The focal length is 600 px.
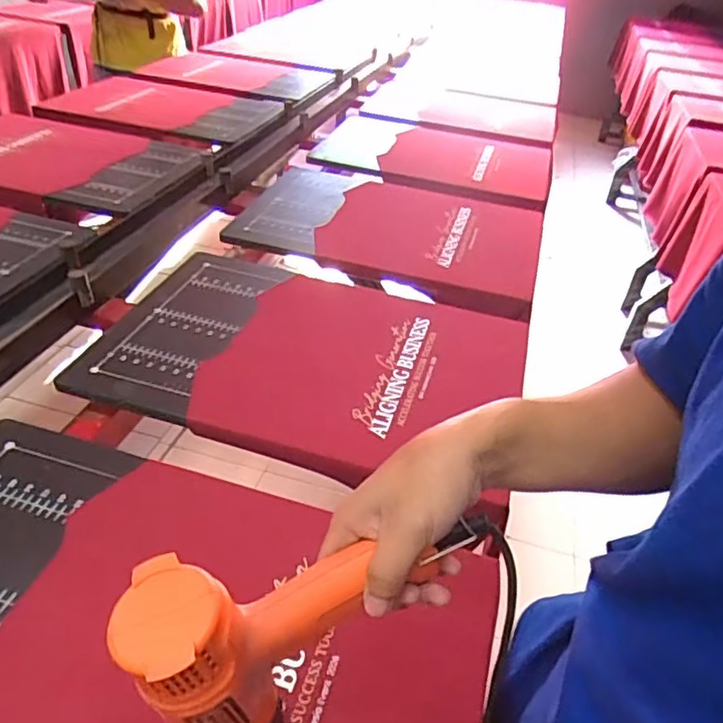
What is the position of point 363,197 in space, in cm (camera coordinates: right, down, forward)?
(0.5, -37.1, 137.0)

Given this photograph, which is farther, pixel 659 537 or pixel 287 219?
pixel 287 219

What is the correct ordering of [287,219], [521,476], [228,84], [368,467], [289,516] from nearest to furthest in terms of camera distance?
1. [521,476]
2. [289,516]
3. [368,467]
4. [287,219]
5. [228,84]

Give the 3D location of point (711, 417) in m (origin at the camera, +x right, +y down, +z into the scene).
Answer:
(0.181, 0.029, 0.313)

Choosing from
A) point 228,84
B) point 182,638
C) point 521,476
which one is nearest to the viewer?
point 182,638

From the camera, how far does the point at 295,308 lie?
1007 millimetres

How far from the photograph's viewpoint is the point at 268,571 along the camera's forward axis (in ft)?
2.129

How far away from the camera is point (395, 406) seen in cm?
82.7

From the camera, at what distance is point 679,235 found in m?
1.961

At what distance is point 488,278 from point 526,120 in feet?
4.222

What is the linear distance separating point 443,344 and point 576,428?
557 mm

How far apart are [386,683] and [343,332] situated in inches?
22.83

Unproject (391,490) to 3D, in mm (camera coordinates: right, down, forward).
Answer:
(17, 76, 354)

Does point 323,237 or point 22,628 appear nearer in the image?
point 22,628

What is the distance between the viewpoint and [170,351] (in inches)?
34.37

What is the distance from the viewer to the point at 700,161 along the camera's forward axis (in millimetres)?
2063

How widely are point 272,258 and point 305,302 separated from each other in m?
0.214

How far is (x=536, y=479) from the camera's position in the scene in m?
0.406

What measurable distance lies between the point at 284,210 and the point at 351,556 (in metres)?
1.029

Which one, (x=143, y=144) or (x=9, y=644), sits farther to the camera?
(x=143, y=144)

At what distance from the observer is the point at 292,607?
35.0cm

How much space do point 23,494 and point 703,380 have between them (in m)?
0.647

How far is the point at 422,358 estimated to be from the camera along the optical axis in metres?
0.918
